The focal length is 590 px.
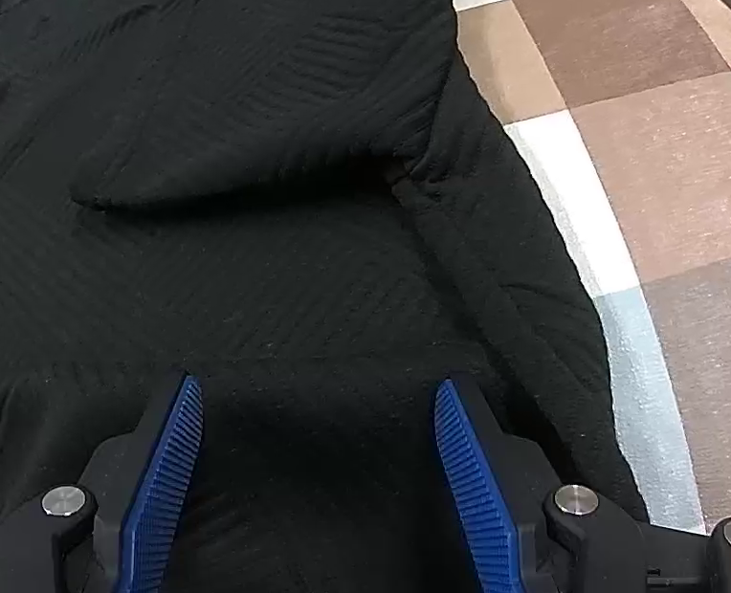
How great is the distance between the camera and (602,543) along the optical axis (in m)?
0.074

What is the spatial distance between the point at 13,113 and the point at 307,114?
0.205 metres

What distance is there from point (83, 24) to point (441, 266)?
285mm

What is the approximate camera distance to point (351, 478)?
143 millimetres

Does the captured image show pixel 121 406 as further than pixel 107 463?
Yes

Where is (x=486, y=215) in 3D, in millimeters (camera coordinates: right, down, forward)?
(34, -22, 161)

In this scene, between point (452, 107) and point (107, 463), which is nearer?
point (107, 463)

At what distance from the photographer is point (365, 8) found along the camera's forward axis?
207 millimetres

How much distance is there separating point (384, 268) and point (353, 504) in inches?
2.73

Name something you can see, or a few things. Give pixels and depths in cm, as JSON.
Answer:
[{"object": "checked tablecloth", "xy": [713, 177], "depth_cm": 15.9}]

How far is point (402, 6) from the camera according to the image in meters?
0.202

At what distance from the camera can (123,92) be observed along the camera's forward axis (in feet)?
0.802

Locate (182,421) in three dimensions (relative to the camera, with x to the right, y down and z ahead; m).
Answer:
(-0.037, 0.026, 0.113)

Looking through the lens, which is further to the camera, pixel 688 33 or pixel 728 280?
pixel 688 33

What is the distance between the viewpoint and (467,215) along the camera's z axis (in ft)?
0.532

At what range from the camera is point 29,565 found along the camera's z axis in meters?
0.064

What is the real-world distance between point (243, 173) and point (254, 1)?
11.3 cm

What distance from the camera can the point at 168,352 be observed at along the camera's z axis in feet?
0.570
